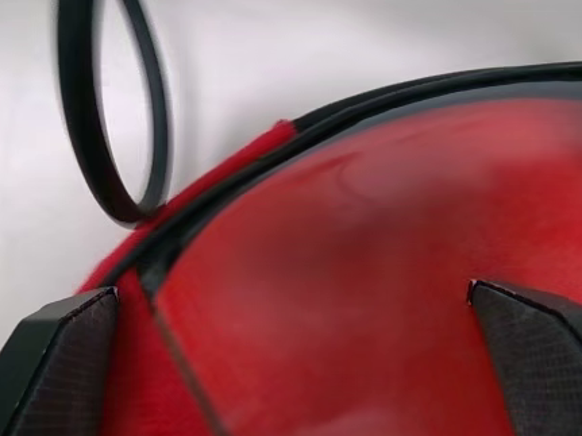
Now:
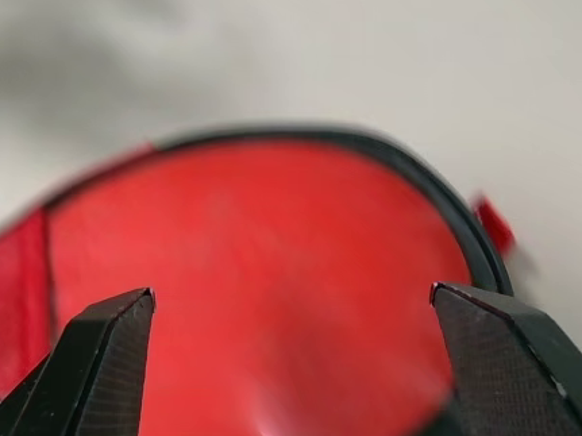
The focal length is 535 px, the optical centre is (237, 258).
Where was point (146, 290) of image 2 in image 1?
on the gripper
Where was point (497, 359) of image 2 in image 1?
on the gripper
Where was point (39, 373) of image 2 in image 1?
on the gripper
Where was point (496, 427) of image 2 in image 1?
on the gripper
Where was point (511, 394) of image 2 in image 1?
on the gripper
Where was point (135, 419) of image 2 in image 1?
on the gripper
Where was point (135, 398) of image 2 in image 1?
on the gripper
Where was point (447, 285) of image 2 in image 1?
on the gripper
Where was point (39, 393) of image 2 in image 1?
on the gripper
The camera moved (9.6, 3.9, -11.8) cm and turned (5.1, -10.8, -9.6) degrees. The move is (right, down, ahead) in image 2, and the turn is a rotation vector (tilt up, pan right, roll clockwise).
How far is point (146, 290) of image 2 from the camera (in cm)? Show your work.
Match in image 1: it moves with the camera, so can't triangulate
Depth by eye ≈ 9.9 cm
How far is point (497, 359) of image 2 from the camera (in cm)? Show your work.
Match in image 1: it moves with the camera, so can't triangulate
Depth by eye ≈ 7.8 cm
